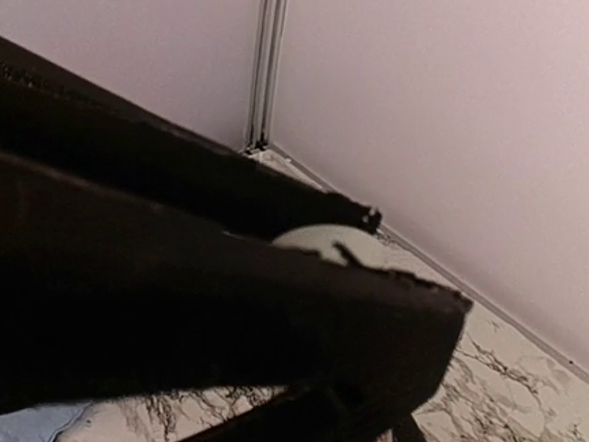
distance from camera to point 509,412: 0.451 m.
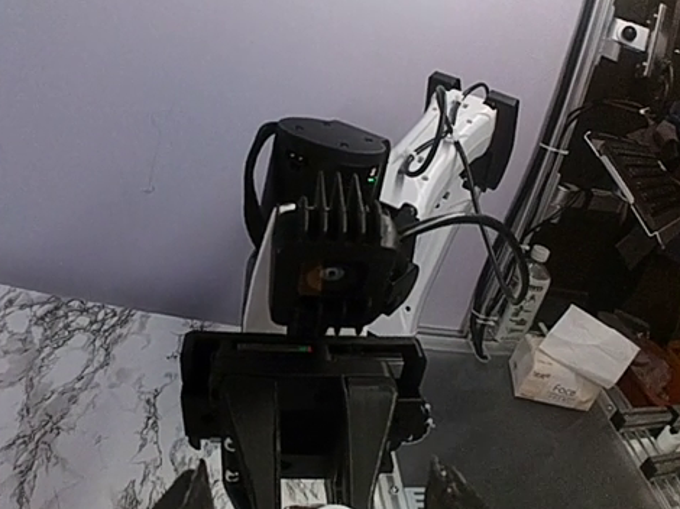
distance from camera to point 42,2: 0.512 m.
